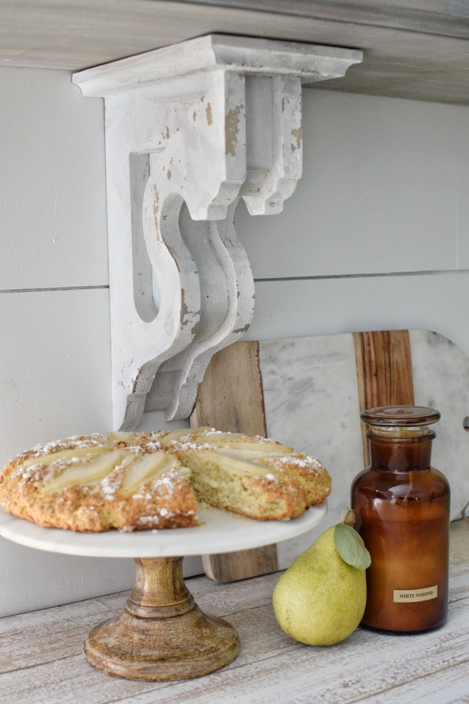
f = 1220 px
> Can the hand, opened 20 centimeters, get around the wooden pedestal foot at (160, 631)? Return a boolean.
True
> Looking at the picture, what's the actual width of the green pear at (322, 593)?
~6.8 centimeters
> What would you say the width of the amber glass jar at (404, 522) is?
~7.1 centimeters
> Depth reading at the amber glass jar at (404, 522)?
~94.3 centimeters
> Give the true size of the amber glass lid at (400, 415) along its longest axis.
~6.3 centimeters
